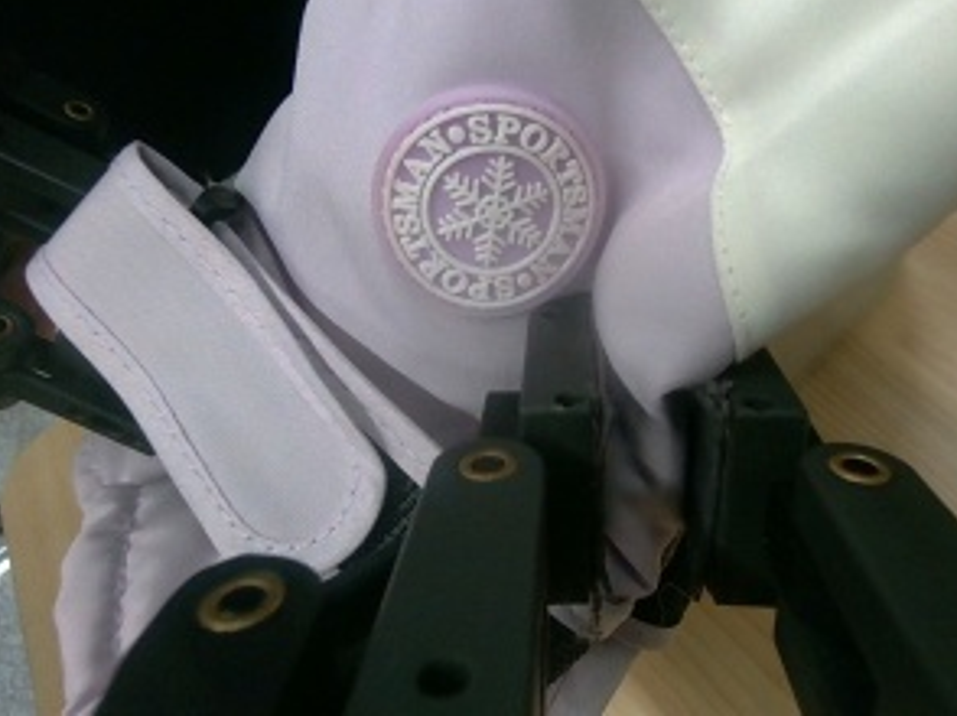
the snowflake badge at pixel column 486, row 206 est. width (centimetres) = 3
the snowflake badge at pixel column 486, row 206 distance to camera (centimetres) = 9
